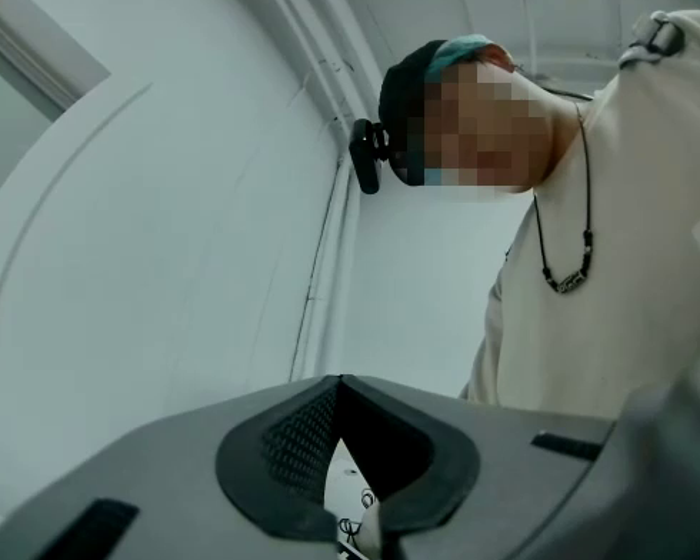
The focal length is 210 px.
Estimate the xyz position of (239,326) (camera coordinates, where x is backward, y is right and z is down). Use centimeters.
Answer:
(-67.0, -37.3, 16.0)

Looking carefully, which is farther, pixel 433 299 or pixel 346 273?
pixel 346 273

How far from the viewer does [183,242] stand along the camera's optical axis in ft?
1.679

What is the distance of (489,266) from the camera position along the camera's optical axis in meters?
1.008

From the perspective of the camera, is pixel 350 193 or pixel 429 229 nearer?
pixel 429 229

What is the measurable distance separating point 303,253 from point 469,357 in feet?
2.999

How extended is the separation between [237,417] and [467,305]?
1100 mm

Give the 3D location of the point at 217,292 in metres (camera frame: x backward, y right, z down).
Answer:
(-0.607, -0.413, 0.040)

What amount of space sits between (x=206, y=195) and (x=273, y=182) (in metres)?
0.354

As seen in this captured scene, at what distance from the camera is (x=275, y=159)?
0.881 m

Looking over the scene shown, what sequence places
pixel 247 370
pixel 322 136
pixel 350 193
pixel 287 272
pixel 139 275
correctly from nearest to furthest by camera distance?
pixel 139 275 → pixel 247 370 → pixel 287 272 → pixel 322 136 → pixel 350 193

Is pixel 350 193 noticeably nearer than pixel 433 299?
No

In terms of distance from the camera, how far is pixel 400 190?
1.454 metres

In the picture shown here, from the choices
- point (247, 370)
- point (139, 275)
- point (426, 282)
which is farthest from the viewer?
point (426, 282)

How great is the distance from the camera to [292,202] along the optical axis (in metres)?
0.980

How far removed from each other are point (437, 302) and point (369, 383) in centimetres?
103.2

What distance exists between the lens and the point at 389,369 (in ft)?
3.215

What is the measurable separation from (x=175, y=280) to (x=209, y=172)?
0.376m

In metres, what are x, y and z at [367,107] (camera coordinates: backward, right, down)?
(-1.231, 0.135, -1.174)

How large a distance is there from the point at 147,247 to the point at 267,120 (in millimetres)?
810

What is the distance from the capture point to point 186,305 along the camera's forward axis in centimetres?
51.0

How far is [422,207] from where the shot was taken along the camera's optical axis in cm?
132.3

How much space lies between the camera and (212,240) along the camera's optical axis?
23.59 inches
